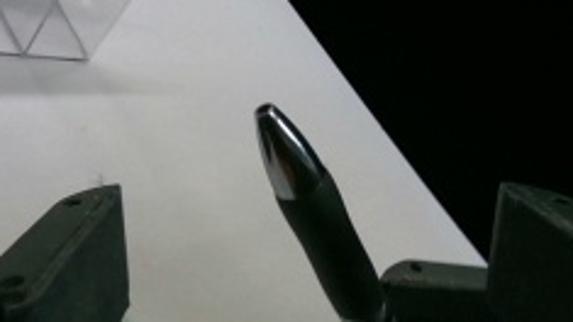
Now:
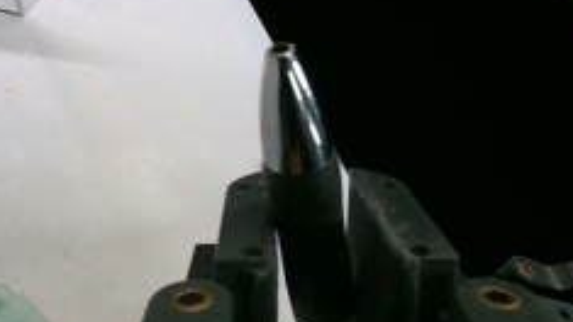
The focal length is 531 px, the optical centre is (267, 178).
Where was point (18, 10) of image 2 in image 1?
[83, 57]
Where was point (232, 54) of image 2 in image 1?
[283, 65]
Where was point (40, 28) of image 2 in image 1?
[103, 68]
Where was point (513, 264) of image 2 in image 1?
moved
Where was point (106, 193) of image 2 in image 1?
[176, 211]
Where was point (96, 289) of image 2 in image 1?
[175, 297]
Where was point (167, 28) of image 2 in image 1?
[217, 49]
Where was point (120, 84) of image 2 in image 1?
[179, 109]
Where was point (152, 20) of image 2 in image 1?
[203, 45]
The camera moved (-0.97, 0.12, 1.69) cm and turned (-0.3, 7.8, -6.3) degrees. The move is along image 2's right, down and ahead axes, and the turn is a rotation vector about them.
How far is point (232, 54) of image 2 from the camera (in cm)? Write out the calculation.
Match in image 1: (283, 65)
Lens distortion: small
Corrected for the turn = (283, 65) rotated by (0.3, -7.8, 6.3) degrees = (223, 60)
Parallax in x = 223 − 232 = -9 px, too small to triangulate
Estimated depth ≈ 46.3 cm
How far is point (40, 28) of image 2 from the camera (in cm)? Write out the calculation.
Match in image 1: (103, 68)
Lens distortion: small
Corrected for the turn = (103, 68) rotated by (0.3, -7.8, 6.3) degrees = (34, 37)
Parallax in y = 37 − 28 = 9 px, too small to triangulate
Estimated depth ≈ 27.0 cm
